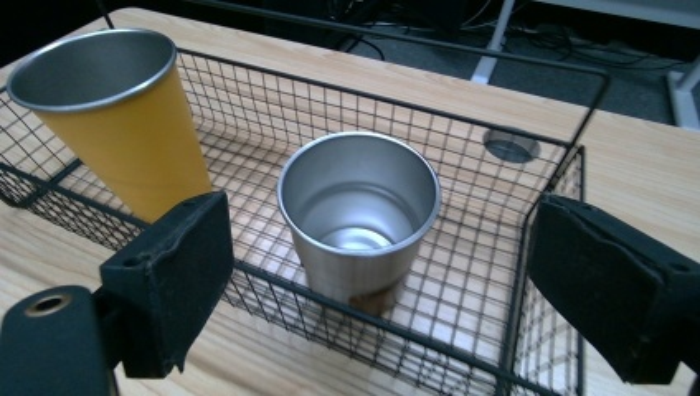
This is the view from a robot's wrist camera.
1. Which is further into the scene, the small grey round disc or the yellow cup at (x=124, y=124)?
small grey round disc
2. For a two-finger grasp, how wide is the yellow cup at (x=124, y=124) in mm? Digits only.
79
3. I want to know how far the small grey round disc at (x=509, y=146) is from the silver cup at (x=359, y=215). In mm, please. Digits only.
171
4. Report the depth value at the silver cup at (x=359, y=215). In mm, please. Digits only.
232
